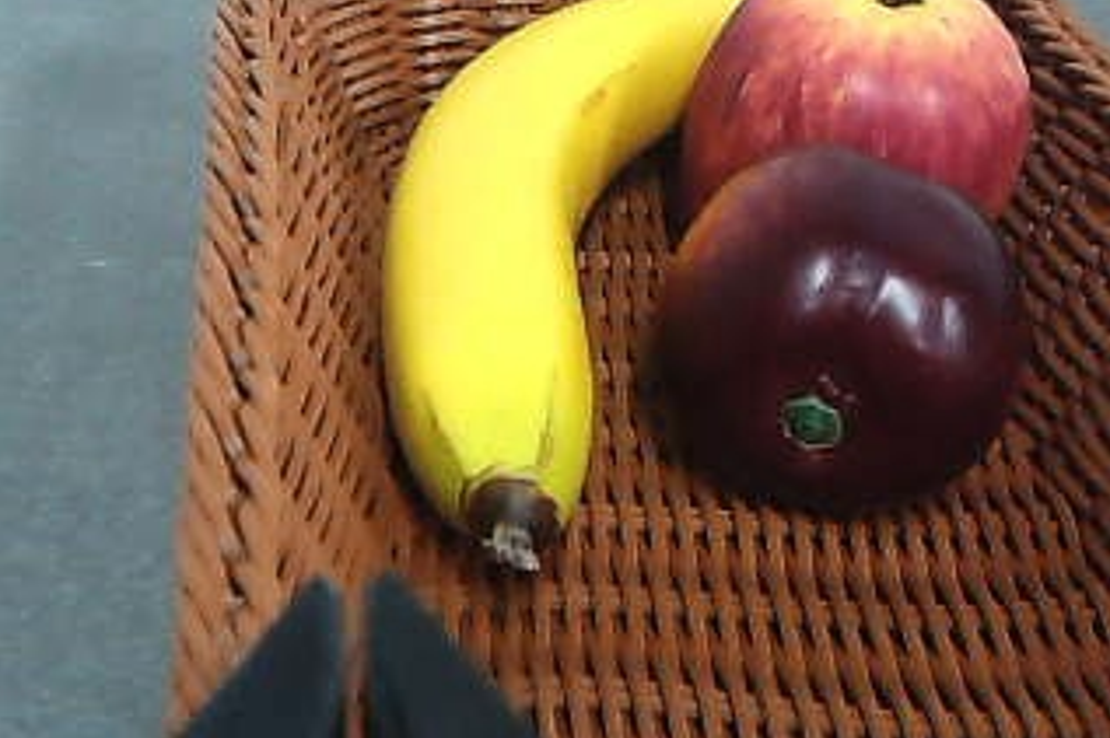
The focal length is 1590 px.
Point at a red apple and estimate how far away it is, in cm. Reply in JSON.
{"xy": [877, 57], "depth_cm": 31.4}
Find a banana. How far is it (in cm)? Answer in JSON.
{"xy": [519, 145], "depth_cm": 32.0}
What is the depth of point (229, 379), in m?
0.24
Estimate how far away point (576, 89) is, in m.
0.34
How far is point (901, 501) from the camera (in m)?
0.28
